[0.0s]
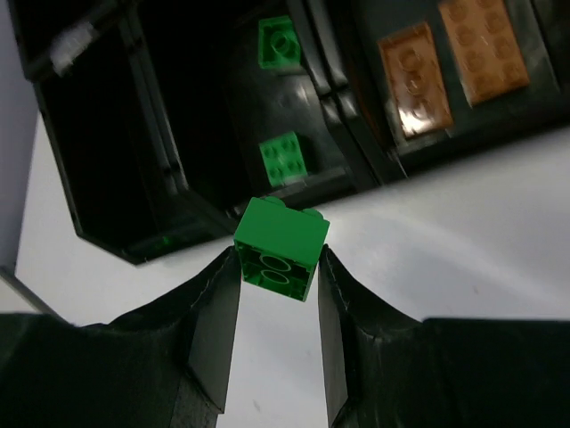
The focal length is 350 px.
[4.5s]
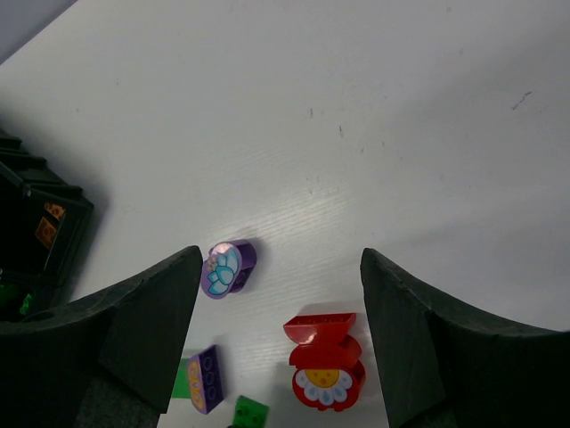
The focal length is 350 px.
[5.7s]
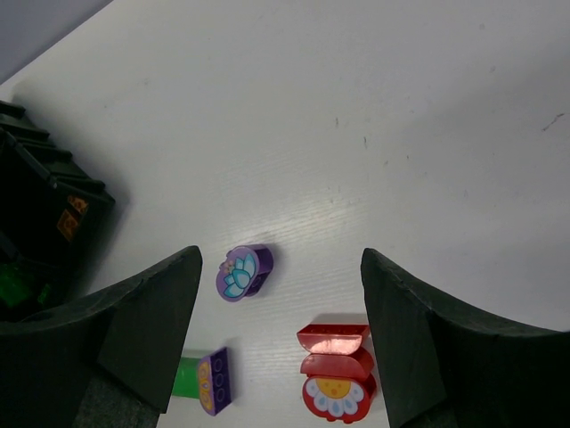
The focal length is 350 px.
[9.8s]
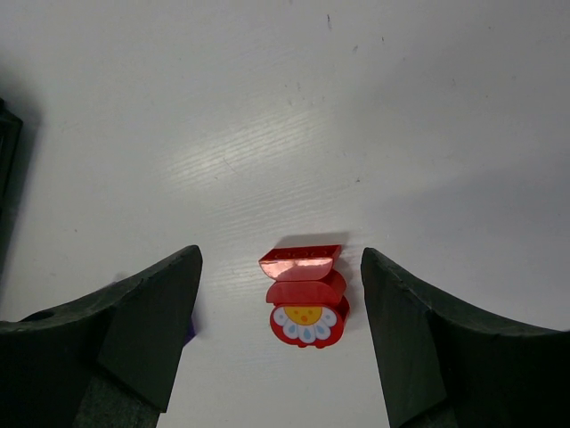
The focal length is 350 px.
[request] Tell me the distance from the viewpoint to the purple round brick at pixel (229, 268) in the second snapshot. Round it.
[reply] 14 inches
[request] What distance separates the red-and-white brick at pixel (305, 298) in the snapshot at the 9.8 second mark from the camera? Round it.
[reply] 11 inches
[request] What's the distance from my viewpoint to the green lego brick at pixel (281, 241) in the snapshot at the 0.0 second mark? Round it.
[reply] 5 inches
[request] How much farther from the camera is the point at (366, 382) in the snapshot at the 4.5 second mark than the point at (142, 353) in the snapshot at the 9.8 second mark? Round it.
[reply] 9 inches
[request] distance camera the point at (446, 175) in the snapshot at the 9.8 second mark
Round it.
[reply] 10 inches
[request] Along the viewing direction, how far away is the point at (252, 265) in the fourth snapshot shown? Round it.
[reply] 13 inches
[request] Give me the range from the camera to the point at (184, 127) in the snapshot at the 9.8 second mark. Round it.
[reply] 13 inches
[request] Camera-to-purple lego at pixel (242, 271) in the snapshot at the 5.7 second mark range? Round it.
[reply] 14 inches
